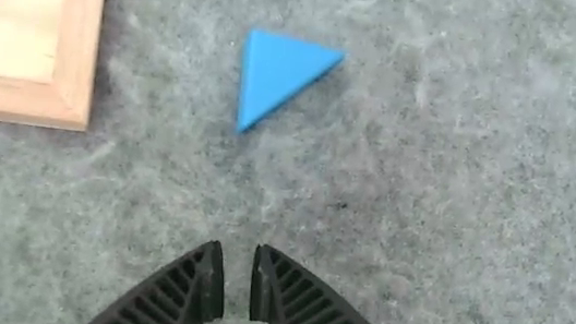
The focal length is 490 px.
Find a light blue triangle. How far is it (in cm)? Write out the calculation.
Position in the image: (278, 72)
Opposite edges: (249, 32), (293, 96)
Span in the image = √((293 − 249)² + (96 − 32)²) = 78 px
True span ≈ 2.6 cm
Distance from the camera = focal length × true span / span in the image = 490 × 2.6 / 78 = 16.3 cm
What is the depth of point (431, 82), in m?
0.193
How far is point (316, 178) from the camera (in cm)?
17.3
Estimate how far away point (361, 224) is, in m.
0.175
